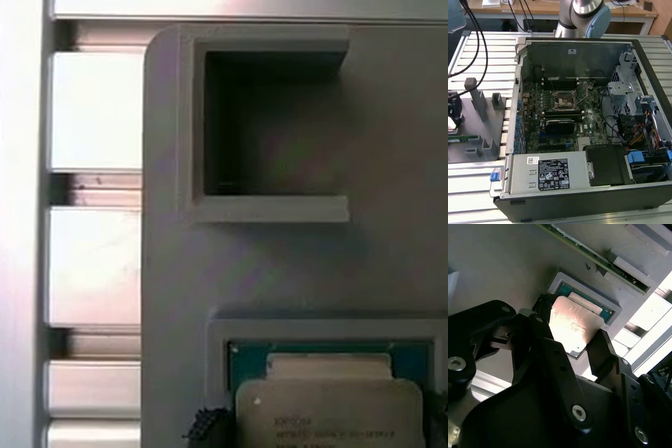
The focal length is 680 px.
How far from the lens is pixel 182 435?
17.2 centimetres

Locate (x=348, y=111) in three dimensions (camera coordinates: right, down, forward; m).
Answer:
(0.031, -0.028, 0.165)

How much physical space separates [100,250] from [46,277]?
0.016 metres

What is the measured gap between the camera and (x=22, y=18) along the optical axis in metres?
0.176

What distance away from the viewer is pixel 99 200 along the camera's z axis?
0.590 ft

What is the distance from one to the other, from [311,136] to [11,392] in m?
0.102

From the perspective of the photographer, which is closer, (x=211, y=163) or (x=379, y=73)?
(x=211, y=163)

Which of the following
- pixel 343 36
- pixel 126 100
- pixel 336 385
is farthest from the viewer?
pixel 126 100

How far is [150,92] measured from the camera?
0.557ft

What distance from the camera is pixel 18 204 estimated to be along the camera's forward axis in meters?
0.179

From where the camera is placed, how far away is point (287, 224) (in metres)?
0.168

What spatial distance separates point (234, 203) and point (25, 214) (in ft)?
0.238

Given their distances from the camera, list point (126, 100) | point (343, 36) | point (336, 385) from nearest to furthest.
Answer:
point (343, 36) → point (336, 385) → point (126, 100)

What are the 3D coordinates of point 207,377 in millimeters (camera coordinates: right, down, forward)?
(-3, 35, 160)

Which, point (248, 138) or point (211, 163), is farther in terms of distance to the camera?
point (248, 138)

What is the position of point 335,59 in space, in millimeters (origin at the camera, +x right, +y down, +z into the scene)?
(24, -35, 140)

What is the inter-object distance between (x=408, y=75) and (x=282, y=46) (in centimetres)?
4.9

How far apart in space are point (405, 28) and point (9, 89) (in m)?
0.103

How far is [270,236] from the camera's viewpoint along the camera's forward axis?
0.551 ft

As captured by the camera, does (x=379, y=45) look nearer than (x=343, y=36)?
No

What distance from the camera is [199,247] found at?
0.169 meters

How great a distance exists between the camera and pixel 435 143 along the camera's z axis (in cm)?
16.4

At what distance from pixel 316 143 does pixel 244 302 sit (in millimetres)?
43
